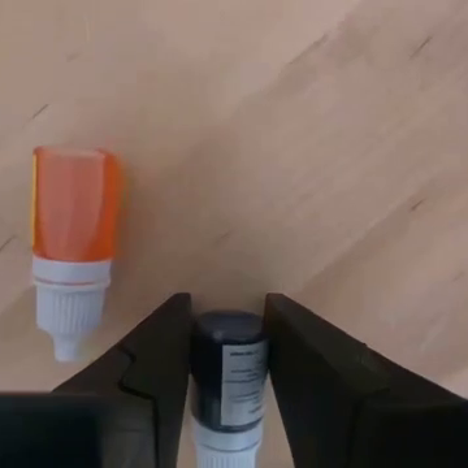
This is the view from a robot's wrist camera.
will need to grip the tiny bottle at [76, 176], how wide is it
1.6 cm
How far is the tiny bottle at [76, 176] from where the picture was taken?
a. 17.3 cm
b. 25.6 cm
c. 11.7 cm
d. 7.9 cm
d. 7.9 cm
